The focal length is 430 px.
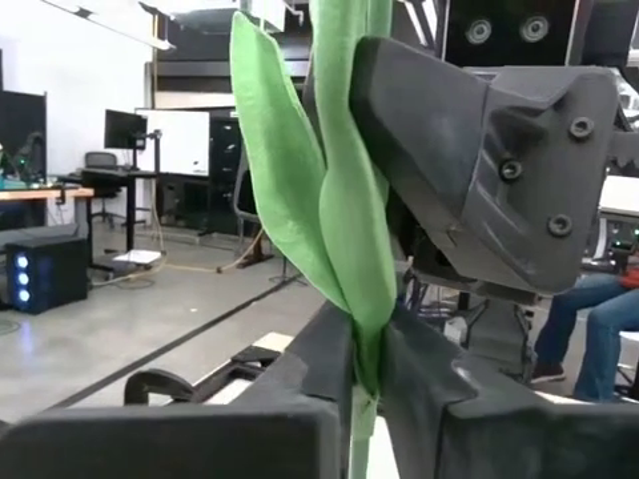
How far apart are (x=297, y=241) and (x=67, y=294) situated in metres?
3.582

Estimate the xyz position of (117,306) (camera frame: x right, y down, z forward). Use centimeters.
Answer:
(-150.0, 50.0, 320.4)

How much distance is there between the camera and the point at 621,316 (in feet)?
6.149

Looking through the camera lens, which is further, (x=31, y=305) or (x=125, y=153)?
(x=125, y=153)

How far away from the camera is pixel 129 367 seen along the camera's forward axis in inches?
92.90

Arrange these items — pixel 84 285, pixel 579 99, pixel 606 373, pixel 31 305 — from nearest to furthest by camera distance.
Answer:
pixel 579 99
pixel 606 373
pixel 31 305
pixel 84 285

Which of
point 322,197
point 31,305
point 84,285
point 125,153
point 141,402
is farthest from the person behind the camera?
point 125,153

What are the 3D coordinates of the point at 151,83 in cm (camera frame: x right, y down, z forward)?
(-208.5, -193.7, 535.0)

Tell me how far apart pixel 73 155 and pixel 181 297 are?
2161 millimetres

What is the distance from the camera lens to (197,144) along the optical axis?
17.682 feet

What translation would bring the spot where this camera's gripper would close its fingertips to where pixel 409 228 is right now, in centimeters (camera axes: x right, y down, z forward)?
(1.7, -2.4, 2.7)

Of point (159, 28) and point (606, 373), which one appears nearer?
point (606, 373)

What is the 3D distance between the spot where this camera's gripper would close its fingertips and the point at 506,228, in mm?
43

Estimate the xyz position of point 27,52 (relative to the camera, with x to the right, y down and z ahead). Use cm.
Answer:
(-271.1, -173.6, 400.2)

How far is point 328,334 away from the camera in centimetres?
8.3

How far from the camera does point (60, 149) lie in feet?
14.259

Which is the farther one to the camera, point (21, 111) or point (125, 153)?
point (125, 153)

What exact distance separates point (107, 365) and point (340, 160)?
2.650 metres

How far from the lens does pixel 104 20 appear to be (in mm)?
4423

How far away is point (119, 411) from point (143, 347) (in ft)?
9.342

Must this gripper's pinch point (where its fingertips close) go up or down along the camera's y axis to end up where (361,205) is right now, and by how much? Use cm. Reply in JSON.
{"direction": "up", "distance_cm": 2.7}

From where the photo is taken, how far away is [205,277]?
4.117m

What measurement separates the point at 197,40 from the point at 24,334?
3953mm

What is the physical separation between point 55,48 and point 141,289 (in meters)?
2.595

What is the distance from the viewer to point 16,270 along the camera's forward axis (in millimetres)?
2919

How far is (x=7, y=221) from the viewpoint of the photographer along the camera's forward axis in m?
3.187

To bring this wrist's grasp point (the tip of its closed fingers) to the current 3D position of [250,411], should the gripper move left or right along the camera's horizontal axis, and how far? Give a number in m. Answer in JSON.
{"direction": "left", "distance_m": 0.017}
